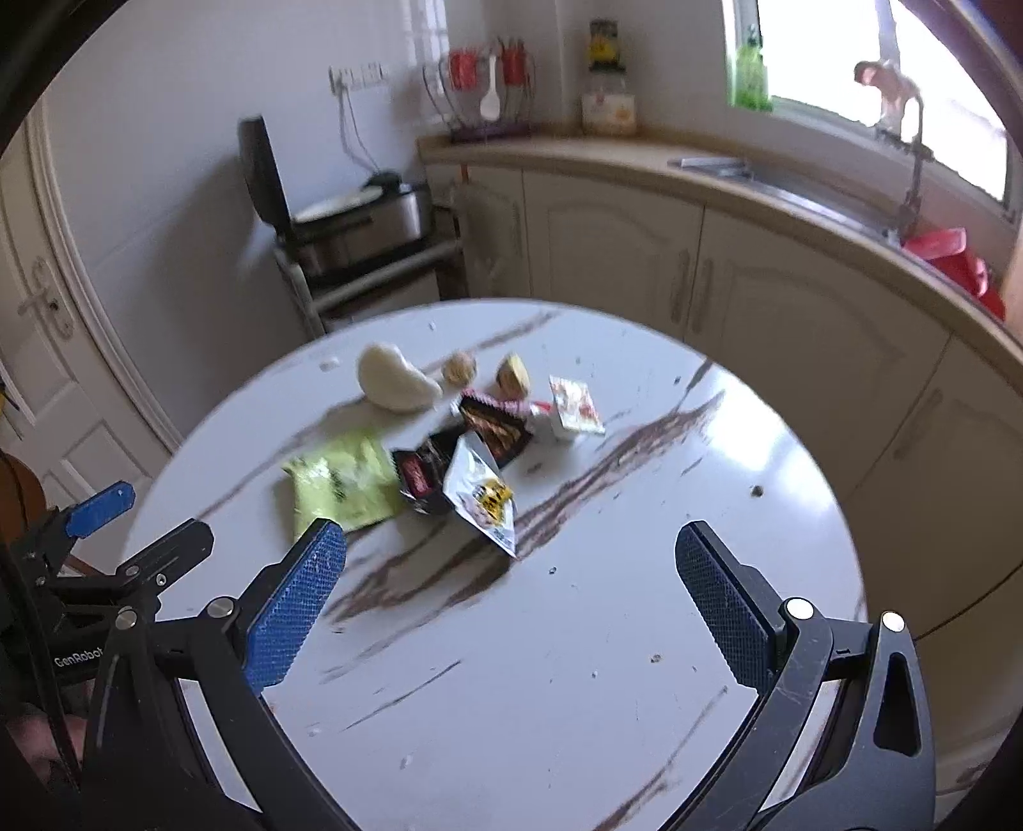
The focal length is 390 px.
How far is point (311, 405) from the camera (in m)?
0.321
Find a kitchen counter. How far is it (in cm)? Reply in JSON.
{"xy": [734, 185], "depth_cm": 45.4}
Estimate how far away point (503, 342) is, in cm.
35.5
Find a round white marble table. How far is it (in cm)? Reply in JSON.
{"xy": [639, 638], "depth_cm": 16.7}
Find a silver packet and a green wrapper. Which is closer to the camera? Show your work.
Silver packet: pixel (484, 496), depth ≈ 21.4 cm
Green wrapper: pixel (339, 482), depth ≈ 25.0 cm
Comparison: 21.4 < 25.0
Closer to the camera: silver packet
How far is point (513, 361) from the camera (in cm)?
30.1
